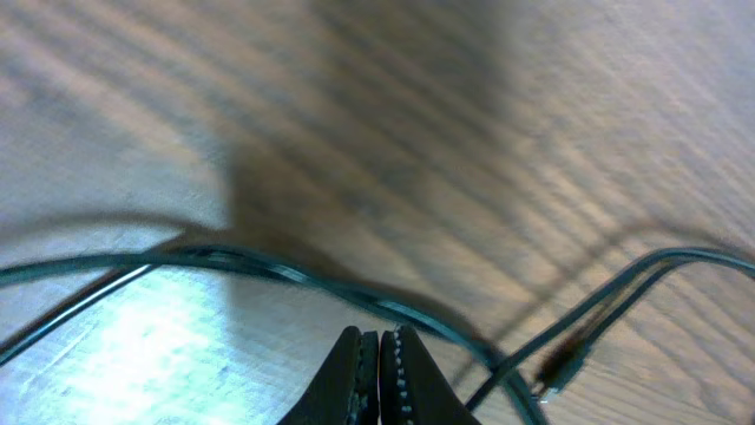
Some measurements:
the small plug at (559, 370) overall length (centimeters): 3.1
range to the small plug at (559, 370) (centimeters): 16.8
